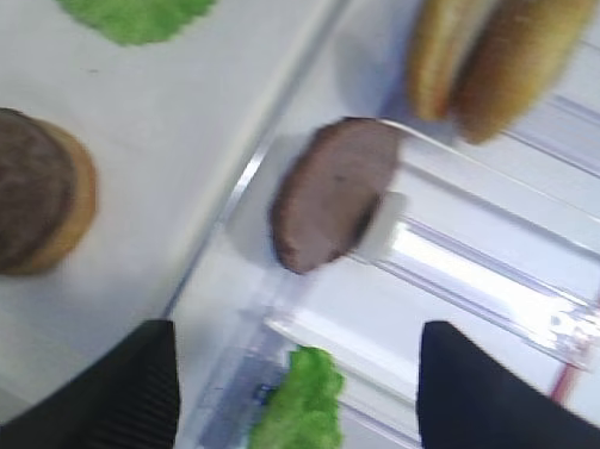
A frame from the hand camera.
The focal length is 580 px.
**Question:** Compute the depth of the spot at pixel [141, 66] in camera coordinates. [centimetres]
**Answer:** 36.9 centimetres

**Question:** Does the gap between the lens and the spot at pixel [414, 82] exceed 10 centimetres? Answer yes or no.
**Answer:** Yes

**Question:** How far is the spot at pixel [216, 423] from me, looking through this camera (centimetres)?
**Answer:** 34.7 centimetres

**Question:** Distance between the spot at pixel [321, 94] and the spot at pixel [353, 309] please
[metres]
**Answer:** 0.134 metres

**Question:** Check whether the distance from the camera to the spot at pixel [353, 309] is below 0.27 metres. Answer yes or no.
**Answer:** No

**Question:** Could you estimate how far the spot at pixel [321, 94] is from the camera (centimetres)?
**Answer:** 36.2 centimetres

